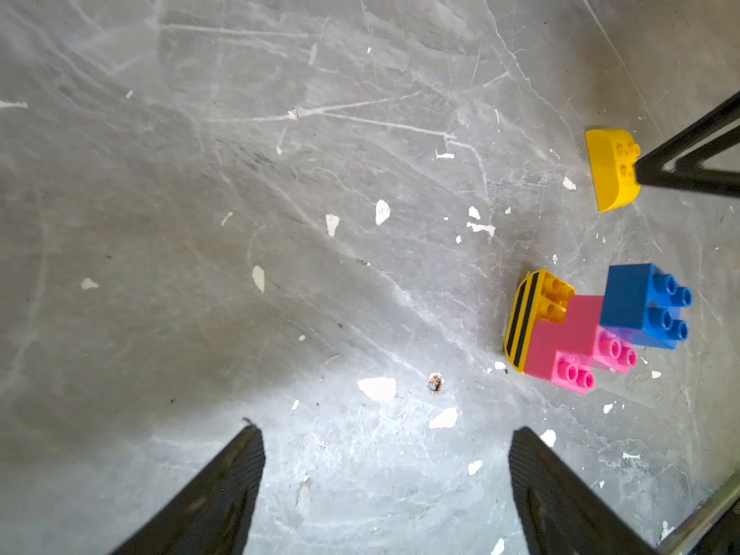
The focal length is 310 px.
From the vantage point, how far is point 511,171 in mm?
210

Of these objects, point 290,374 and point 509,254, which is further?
point 509,254

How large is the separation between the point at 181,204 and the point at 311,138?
6.6cm

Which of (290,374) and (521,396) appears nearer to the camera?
(290,374)

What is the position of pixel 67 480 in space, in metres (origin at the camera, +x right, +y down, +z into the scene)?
(-0.108, 0.068, 0.117)

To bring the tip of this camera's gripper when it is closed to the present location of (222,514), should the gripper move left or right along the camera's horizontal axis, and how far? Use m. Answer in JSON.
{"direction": "left", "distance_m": 0.039}

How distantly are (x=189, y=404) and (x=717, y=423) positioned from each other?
1.627 feet

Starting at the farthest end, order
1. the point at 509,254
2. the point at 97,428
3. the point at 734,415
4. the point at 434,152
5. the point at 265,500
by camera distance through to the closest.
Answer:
the point at 734,415
the point at 509,254
the point at 434,152
the point at 265,500
the point at 97,428

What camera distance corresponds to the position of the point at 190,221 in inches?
5.27

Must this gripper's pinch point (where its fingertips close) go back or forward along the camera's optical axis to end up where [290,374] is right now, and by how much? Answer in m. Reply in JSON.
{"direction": "forward", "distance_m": 0.052}

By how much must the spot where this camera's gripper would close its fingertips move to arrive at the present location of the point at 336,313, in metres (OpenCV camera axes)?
(-0.020, -0.031, 0.062)

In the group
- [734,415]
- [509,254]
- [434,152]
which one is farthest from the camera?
[734,415]

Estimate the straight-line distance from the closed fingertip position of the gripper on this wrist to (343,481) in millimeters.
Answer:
78

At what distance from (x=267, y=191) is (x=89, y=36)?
0.082m

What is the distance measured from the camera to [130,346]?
0.410 feet

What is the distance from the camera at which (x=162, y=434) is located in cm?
12.8

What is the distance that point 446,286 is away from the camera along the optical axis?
0.606ft

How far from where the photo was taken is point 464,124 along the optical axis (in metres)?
0.194

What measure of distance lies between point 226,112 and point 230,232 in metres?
0.051

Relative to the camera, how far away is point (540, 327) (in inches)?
7.05

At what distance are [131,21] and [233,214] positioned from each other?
0.080m

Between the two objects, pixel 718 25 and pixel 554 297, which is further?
pixel 718 25

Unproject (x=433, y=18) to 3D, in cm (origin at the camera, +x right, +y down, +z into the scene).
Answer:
(4.0, -15.1, 18.7)

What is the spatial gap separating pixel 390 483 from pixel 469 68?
239mm

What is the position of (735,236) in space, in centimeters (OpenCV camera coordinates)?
(44.8, -4.7, 35.9)

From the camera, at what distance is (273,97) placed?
148 mm

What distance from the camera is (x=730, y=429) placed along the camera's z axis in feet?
1.102
